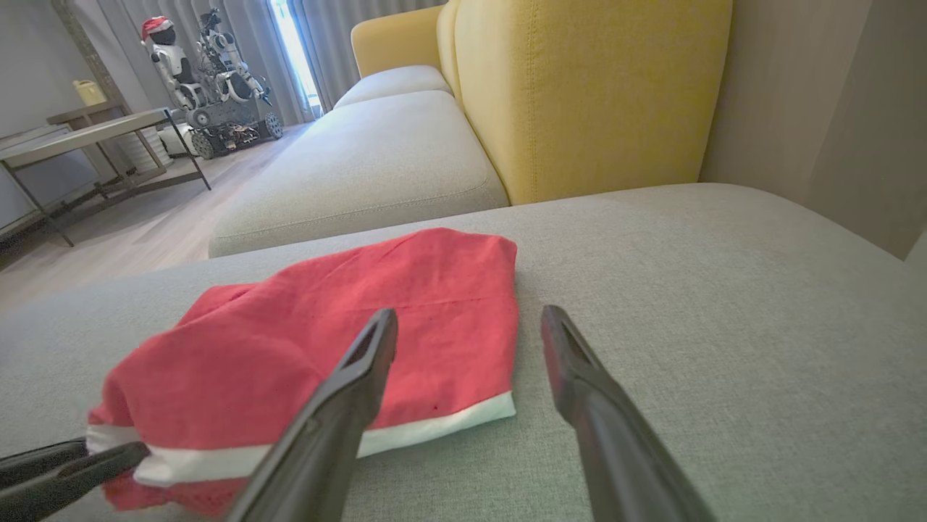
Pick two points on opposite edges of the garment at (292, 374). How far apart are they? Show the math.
Physical span ≈ 24.7 cm
Endpoints: (87, 444), (515, 300)
Span in pixels = √((515 − 87)² + (444 − 300)²) = 452 px
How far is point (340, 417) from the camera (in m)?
0.074
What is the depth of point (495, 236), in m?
0.280
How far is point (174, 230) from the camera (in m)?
1.657
